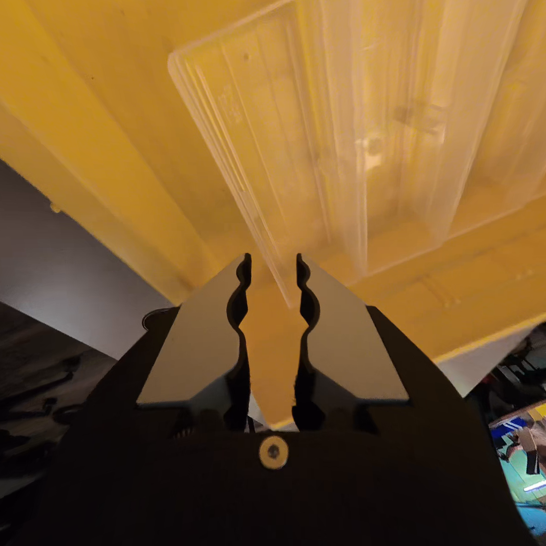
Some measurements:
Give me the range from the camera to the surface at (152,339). 8.1 centimetres
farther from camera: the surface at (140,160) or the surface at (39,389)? the surface at (39,389)
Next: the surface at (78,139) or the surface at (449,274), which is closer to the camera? the surface at (78,139)
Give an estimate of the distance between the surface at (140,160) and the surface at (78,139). 3.9 centimetres
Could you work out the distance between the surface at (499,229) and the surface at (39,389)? 168.2 centimetres
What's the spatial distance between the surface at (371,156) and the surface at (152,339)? 15.4 centimetres
